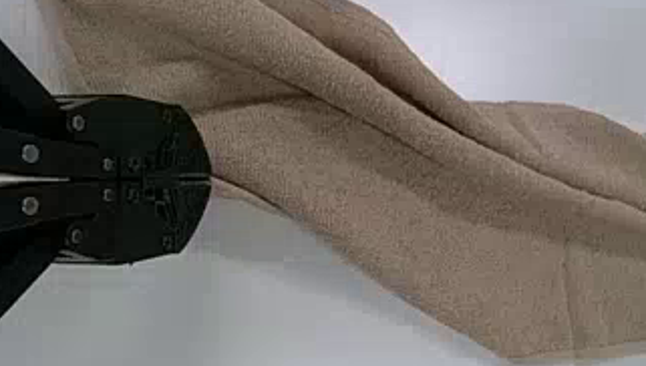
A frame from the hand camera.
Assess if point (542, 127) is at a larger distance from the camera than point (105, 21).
yes
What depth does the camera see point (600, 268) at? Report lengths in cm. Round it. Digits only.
37
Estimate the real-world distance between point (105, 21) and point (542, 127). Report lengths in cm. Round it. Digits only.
34
